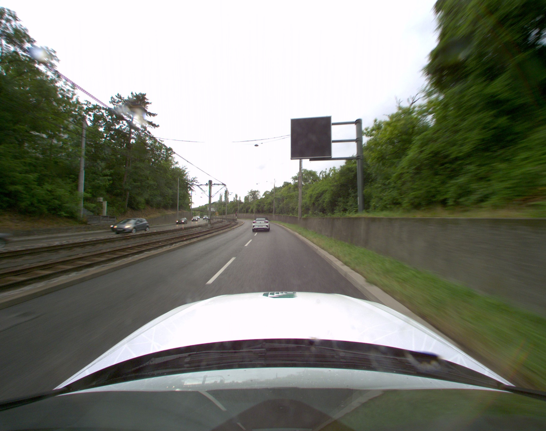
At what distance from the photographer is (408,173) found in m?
8.12

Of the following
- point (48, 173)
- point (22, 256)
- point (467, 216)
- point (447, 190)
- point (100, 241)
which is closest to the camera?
point (467, 216)

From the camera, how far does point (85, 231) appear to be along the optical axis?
21.6 m

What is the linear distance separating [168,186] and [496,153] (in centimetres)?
6424

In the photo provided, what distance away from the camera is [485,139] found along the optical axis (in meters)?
5.43

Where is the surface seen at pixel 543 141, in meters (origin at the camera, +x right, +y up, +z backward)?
(5.69, 1.53, -4.35)

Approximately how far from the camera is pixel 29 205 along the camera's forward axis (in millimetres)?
18515

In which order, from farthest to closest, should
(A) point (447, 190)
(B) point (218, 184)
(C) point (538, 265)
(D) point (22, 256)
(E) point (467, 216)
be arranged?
(B) point (218, 184)
(D) point (22, 256)
(A) point (447, 190)
(E) point (467, 216)
(C) point (538, 265)

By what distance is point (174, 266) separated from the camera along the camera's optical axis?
640cm

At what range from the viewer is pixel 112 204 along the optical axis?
29.2m

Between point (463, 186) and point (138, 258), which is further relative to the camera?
point (138, 258)

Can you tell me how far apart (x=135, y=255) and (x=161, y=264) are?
71.2 inches

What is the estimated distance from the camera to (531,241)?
2.62 meters

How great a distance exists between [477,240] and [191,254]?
8.61 meters

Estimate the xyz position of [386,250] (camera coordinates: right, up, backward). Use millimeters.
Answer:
(3209, -1045, -5964)

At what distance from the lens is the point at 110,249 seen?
10.4 m

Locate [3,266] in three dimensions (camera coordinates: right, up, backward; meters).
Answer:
(-8.90, -1.68, -6.65)

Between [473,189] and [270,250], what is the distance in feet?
22.7

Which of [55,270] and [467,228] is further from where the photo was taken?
[55,270]

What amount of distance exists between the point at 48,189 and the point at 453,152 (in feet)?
90.2

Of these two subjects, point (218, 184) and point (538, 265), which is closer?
point (538, 265)

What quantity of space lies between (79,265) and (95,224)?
2204 centimetres

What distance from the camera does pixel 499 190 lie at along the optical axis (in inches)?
182
